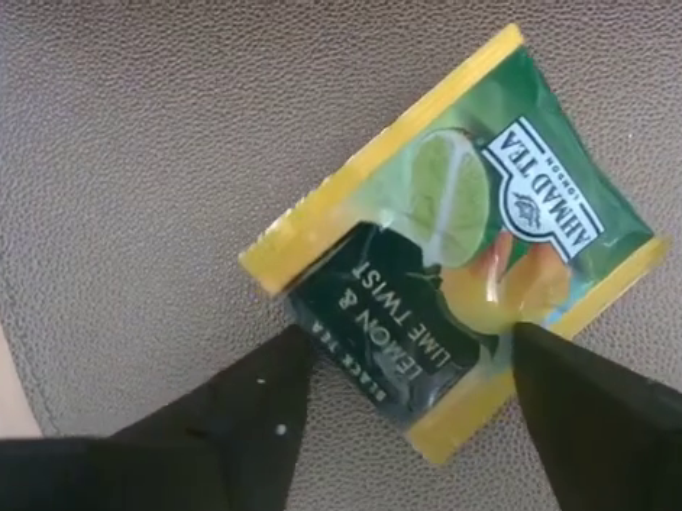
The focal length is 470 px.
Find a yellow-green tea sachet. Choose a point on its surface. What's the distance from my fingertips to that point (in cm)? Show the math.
Where the fingertips would meet: pixel (418, 343), depth ≈ 10.9 cm
Yellow-green tea sachet: pixel (468, 233), depth ≈ 10.1 cm
Forward = object depth - fingertip depth = 10.1 - 10.9 = -0.8 cm
Right of the fingertips ≈ 1.0 cm
Down from the fingertips ≈ -2.5 cm
Distance = sqrt(forward^2 + right^2 + down^2) = sqrt((-0.8)^2 + 1.0^2 + (-2.5)^2) = 2.8 cm
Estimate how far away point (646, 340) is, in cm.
10.7
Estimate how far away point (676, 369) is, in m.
0.11
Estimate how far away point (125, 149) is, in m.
0.11
